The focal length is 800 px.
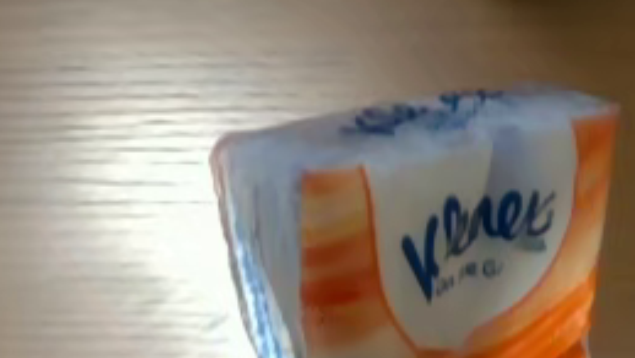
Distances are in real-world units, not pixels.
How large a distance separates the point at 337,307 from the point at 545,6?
132mm

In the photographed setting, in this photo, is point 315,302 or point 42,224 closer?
point 315,302

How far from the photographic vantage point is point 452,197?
0.285ft

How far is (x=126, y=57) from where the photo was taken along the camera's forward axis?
20.0 cm

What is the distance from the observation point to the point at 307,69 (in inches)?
7.86

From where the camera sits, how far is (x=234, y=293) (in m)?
0.231

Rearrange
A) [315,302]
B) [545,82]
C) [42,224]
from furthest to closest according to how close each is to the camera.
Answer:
[42,224]
[545,82]
[315,302]

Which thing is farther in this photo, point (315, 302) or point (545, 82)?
point (545, 82)

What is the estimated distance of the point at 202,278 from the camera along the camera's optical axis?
0.229m

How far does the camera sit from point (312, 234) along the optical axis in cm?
8.1

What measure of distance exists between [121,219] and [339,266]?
0.149 m

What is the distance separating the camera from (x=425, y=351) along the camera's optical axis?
90mm

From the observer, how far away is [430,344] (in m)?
0.090

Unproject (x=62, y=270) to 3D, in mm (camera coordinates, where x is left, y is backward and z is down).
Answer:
(72, -229, 26)

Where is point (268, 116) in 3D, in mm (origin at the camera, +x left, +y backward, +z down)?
(12, -206, -16)

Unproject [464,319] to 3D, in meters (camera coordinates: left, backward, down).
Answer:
(-0.017, -0.091, 0.016)

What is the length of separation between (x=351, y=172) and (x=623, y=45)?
5.44 inches

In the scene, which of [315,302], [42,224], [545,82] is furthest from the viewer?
[42,224]

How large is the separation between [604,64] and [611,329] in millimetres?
84

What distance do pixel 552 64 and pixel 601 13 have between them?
1.7 centimetres

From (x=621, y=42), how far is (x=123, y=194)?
0.135m

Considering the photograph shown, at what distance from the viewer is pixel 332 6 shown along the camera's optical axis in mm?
192
